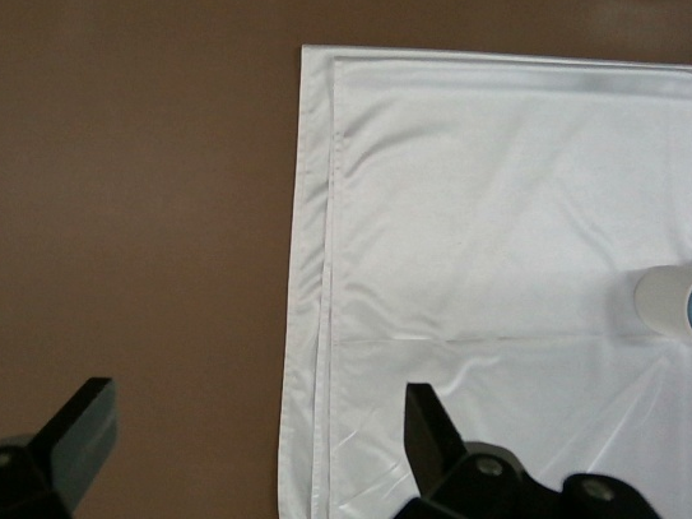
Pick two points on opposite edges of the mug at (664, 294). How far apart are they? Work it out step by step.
Actual span: about 8.3 cm
Opposite edges: (664, 265), (664, 334)
Span in the image = 334 - 265 = 69 px
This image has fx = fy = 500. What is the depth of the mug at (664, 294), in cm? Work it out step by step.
Depth = focal length * actual span / span in the image = 500 * 8.3 / 69 = 60.1 cm
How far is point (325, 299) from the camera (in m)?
0.615
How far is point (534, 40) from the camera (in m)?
0.630
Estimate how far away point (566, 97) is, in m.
0.627
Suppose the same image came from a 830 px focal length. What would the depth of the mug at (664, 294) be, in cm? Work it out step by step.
Depth = focal length * actual span / span in the image = 830 * 8.3 / 69 = 99.8 cm
